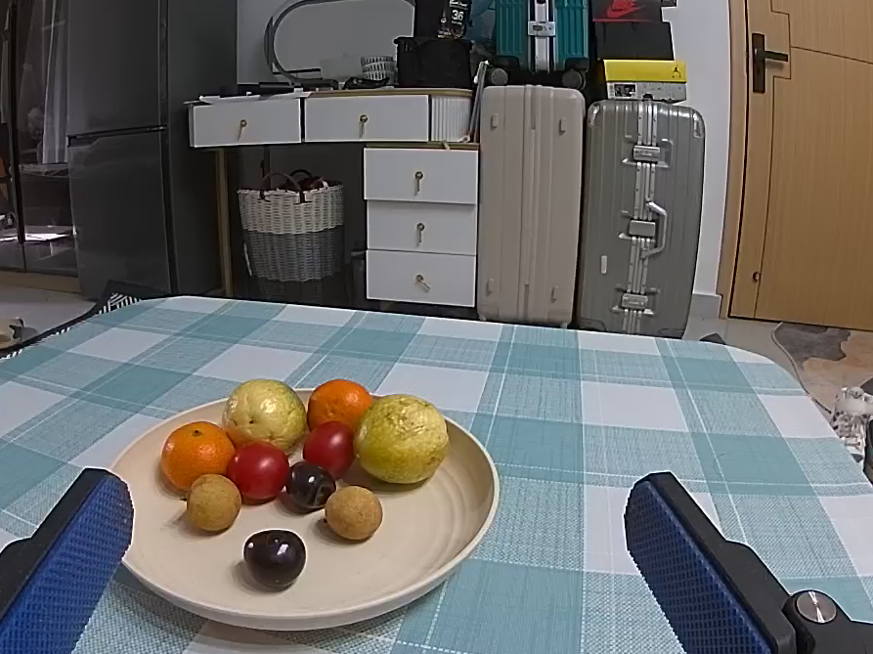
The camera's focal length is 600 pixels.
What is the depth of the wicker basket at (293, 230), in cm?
206.7
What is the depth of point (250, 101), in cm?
184.9
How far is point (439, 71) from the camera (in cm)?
175.2
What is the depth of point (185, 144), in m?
2.05
